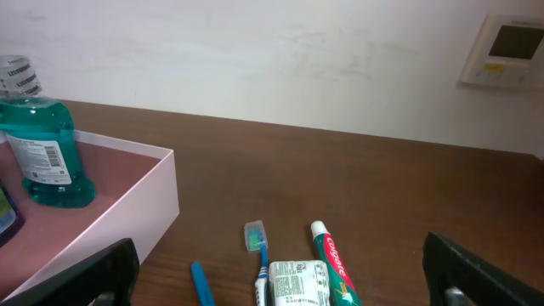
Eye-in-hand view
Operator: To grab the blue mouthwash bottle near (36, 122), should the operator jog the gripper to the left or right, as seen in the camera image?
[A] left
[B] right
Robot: [A]
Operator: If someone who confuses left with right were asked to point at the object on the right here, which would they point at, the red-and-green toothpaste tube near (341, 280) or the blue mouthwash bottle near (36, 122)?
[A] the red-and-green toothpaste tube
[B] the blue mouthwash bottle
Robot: [B]
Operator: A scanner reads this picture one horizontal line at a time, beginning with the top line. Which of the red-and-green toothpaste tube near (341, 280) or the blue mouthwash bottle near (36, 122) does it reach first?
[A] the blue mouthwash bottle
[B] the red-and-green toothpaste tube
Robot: [A]
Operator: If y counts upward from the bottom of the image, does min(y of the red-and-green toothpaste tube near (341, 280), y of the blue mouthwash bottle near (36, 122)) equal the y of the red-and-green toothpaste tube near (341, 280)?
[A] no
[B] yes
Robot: [B]
